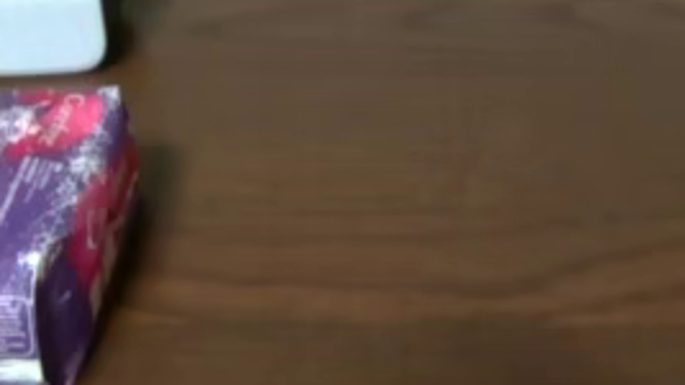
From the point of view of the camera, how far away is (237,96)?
461 millimetres

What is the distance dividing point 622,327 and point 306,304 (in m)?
0.12

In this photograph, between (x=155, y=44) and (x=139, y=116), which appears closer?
(x=139, y=116)

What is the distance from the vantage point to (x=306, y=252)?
14.12 inches

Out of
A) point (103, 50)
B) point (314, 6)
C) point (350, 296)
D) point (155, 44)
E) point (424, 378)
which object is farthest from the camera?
point (314, 6)

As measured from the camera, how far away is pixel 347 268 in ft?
1.15

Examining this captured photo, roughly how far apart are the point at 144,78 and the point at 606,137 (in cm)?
25.9

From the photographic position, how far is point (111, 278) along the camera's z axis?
0.34 m

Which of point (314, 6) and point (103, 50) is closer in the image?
point (103, 50)

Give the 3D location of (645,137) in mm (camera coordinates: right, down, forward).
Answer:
(153, -28, 411)

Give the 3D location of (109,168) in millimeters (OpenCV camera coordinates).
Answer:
(-90, -10, 331)

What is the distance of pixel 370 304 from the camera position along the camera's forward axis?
33.4 cm

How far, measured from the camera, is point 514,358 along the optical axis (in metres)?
0.31

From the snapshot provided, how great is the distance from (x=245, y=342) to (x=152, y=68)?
0.732 ft

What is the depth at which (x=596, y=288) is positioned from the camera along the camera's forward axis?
33.2 cm

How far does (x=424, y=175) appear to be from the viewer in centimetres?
39.6

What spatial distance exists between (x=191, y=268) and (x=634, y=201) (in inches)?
7.78

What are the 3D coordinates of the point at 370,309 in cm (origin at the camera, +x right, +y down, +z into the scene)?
(1.2, 4.5, 33.1)

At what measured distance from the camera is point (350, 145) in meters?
0.42

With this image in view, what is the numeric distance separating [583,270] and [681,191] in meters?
0.07

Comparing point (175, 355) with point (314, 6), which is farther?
point (314, 6)

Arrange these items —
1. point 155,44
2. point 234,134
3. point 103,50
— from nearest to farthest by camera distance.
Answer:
1. point 234,134
2. point 103,50
3. point 155,44

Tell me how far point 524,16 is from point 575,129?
0.430 ft
